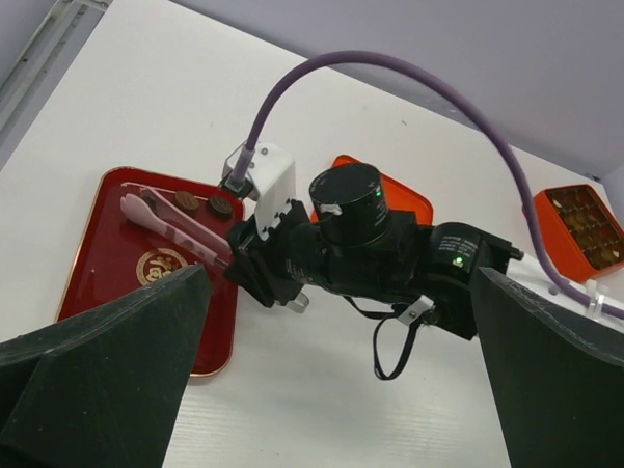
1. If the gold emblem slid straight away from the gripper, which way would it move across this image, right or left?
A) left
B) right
A
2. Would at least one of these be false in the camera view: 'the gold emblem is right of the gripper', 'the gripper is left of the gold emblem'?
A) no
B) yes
B
